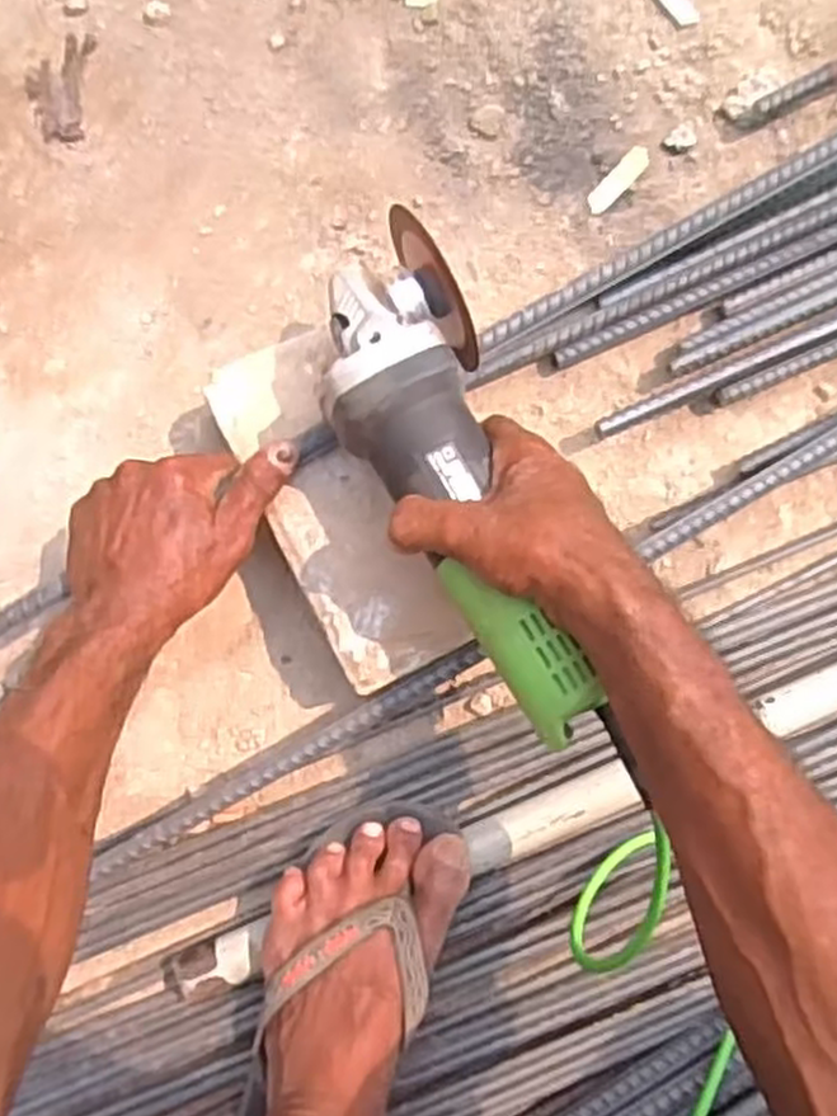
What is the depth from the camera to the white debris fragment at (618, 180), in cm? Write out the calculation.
Edge pixels: (648, 149), (590, 213)
True size parallel to the image plane: about 5.9 cm
Size in pixels = sqrt((648 - 590)^2 + (213 - 149)^2) = 86 px
Focal length: about 950 px
Distance = focal length * true size / size in pixels = 950 * 5.9 / 86 = 65.2 cm
